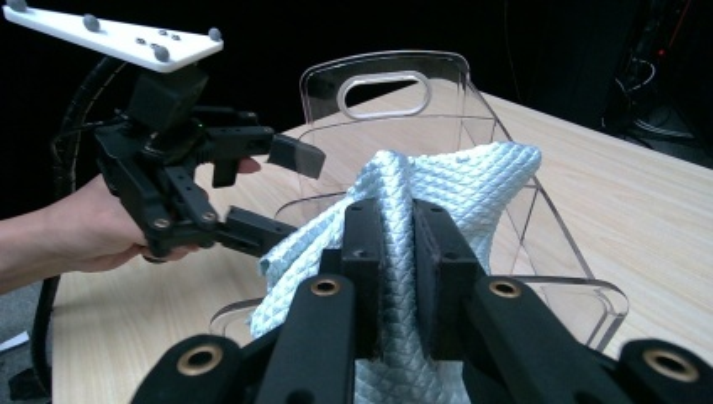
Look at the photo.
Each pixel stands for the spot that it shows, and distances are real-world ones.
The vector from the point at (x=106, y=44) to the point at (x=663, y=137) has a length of 208.1 centimeters.
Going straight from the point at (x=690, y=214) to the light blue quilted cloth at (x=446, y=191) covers 35.2 centimeters.
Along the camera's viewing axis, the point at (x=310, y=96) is 30.0 centimeters out.
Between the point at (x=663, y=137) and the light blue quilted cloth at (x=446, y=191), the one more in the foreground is the light blue quilted cloth at (x=446, y=191).
